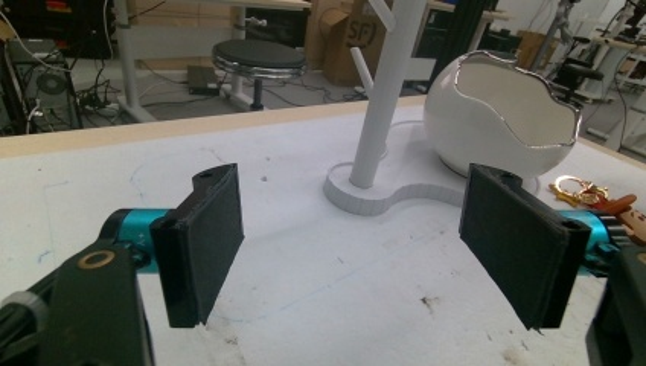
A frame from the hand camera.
Can you tell how far point column 349, row 19 is from the camera? Reply in plain English. -> The distance from the camera to point column 349, row 19 comes out to 246.2 cm.
Measure the straight-line distance from point column 215, row 314 to point column 357, row 316. Reply in plain English. -> The distance separating point column 215, row 314 and point column 357, row 316 is roughly 7.6 cm.
For this image, determine the depth of point column 215, row 314. Reply in plain English. -> The z-distance from the camera to point column 215, row 314 is 17.0 cm.
Point column 329, row 60 is how far from the camera? Reply in plain English. -> Along the camera's viewing axis, point column 329, row 60 is 275.7 cm out.
I want to know how far point column 466, row 223 is from point column 125, row 116. Reply in plain English. -> Taking depth into account, point column 466, row 223 and point column 125, row 116 are 181.7 cm apart.
